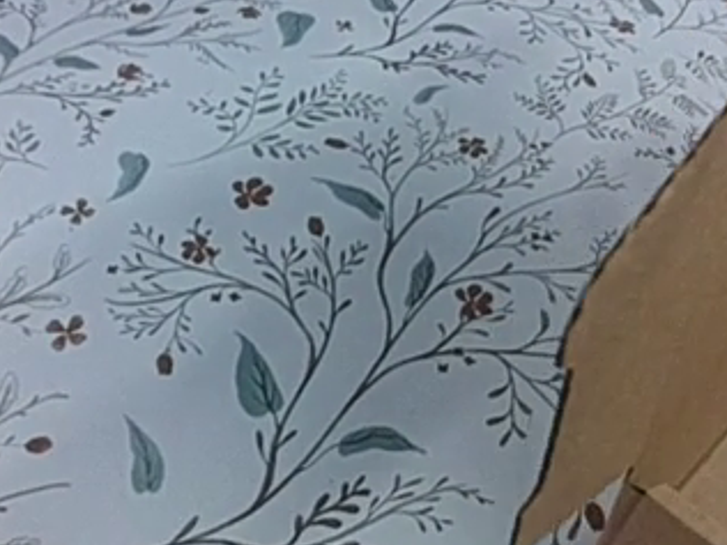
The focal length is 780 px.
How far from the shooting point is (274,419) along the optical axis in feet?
0.807

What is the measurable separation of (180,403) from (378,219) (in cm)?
11.1

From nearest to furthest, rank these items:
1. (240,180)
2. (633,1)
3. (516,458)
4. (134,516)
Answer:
(134,516), (516,458), (240,180), (633,1)

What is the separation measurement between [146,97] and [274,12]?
0.096 meters

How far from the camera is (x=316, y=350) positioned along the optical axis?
0.265 m

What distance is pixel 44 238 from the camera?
0.274 meters

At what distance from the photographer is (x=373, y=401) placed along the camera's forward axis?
10.09 inches

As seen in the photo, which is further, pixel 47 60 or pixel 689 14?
pixel 689 14

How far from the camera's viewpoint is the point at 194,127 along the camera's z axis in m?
0.324

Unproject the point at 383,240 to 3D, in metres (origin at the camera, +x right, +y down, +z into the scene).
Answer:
(0.008, -0.012, 0.302)

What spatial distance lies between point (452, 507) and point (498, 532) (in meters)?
0.016

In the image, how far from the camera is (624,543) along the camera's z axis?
6.85 inches

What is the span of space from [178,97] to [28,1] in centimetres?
11.4

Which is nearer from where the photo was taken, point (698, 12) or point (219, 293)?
point (219, 293)

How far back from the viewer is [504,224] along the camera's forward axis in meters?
0.320

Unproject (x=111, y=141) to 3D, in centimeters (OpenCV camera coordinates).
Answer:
(-10.5, -5.3, 31.1)

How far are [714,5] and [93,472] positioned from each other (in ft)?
1.661

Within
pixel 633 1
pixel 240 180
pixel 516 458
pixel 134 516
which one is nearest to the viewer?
pixel 134 516

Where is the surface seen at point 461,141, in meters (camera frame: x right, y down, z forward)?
(0.044, -0.059, 0.349)

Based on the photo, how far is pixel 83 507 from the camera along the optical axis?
0.706 feet

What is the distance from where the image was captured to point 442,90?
0.370 meters

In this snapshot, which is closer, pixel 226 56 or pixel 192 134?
pixel 192 134

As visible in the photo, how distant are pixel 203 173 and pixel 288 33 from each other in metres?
0.109
